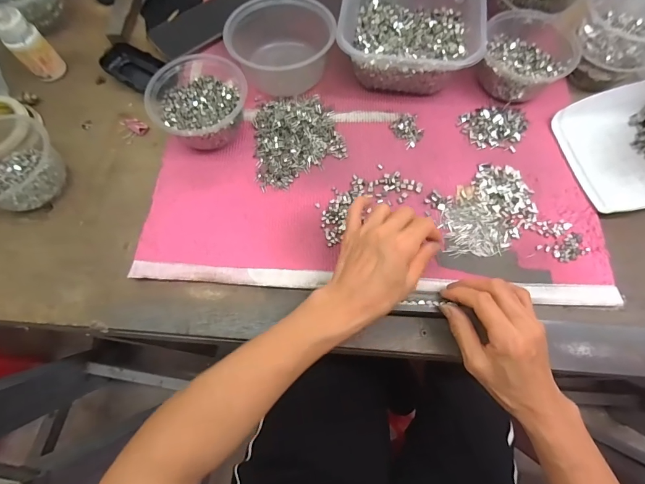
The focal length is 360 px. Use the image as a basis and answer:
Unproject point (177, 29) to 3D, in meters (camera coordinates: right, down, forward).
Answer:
(-0.211, -0.308, 0.517)

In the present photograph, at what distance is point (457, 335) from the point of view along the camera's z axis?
336 millimetres

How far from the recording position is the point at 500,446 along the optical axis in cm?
47.6

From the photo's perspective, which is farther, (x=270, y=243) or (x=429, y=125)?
(x=429, y=125)

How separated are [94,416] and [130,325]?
2.911 feet

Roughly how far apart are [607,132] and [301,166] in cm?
38.5

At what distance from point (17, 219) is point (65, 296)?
0.13 m

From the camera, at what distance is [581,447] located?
0.30 metres

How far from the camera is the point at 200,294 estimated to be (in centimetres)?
39.8

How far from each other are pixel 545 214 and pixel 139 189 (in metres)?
0.49

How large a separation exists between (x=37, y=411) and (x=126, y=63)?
2.524ft

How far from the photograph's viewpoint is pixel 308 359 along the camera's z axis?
30.4 cm

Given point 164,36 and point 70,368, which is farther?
point 70,368

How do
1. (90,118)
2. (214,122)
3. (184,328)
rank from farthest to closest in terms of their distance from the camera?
1. (90,118)
2. (214,122)
3. (184,328)

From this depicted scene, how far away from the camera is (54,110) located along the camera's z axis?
1.642 feet

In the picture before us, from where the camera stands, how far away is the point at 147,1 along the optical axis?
0.55m

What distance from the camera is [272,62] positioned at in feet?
1.57

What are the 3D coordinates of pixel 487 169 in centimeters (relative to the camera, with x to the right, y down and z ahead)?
(20.0, -8.8, 43.0)

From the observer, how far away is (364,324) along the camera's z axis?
1.038 feet

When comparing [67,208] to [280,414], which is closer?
[67,208]

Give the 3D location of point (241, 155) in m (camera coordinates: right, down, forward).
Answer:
(-0.102, -0.109, 0.451)

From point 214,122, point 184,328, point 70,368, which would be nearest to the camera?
point 184,328

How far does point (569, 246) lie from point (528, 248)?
0.04m
